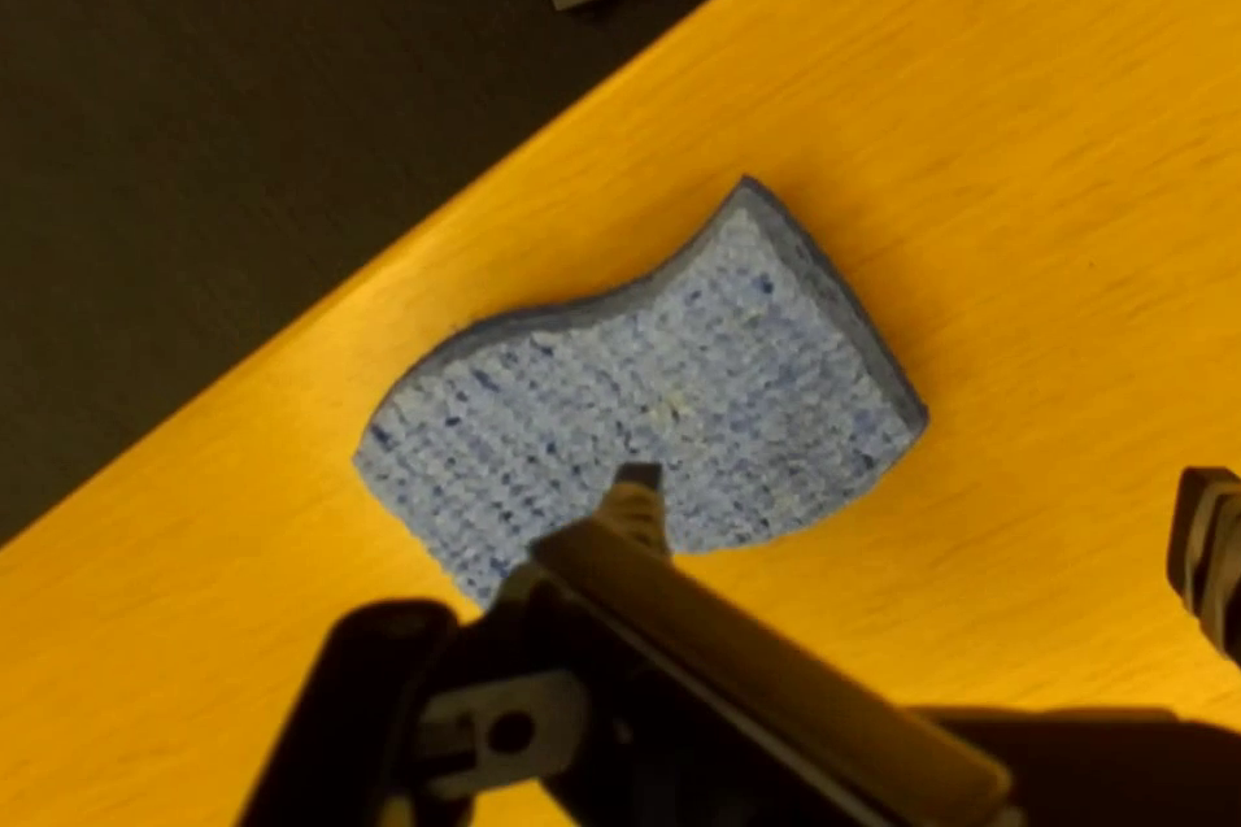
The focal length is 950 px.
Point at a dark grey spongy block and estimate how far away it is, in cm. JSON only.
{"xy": [717, 370], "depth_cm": 19.6}
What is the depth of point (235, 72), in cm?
123.6
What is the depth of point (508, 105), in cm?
116.0
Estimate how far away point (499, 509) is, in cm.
21.7
